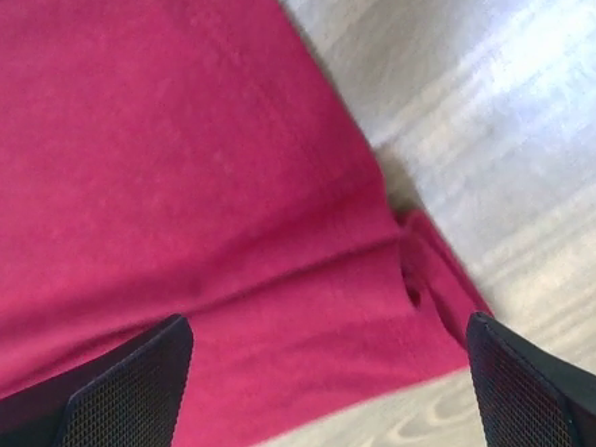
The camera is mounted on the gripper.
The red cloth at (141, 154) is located 10.2 centimeters from the end effector's fingertips.
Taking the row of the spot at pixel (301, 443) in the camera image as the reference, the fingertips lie above it.
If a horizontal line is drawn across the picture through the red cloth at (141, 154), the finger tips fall below it.
